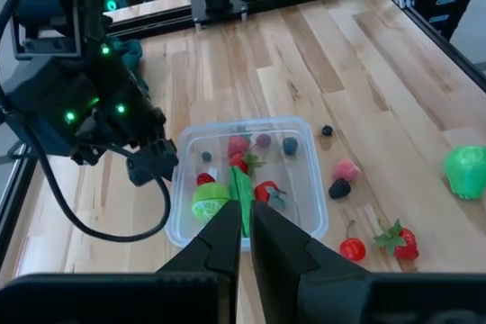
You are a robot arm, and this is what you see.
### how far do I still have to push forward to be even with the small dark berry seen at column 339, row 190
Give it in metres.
0.238 m

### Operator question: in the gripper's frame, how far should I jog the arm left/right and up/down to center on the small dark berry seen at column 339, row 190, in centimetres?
Right: 13.7 cm, down: 10.0 cm

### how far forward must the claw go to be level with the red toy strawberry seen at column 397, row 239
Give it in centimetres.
17.2 cm

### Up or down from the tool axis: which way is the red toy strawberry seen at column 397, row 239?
Down

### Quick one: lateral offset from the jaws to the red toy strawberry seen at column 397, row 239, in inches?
Right: 7.1 in

